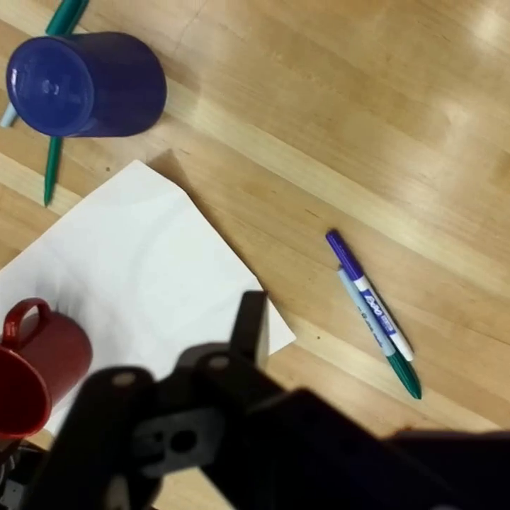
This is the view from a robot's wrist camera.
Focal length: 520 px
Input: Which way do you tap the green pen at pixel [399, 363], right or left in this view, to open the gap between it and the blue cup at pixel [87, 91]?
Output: right
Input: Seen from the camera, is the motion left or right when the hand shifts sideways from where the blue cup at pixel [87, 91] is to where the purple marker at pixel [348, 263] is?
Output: right
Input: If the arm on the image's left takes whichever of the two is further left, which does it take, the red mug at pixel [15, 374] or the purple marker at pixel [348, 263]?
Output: the red mug
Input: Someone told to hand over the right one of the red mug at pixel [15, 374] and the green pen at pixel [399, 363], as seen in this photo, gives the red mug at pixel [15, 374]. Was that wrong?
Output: yes
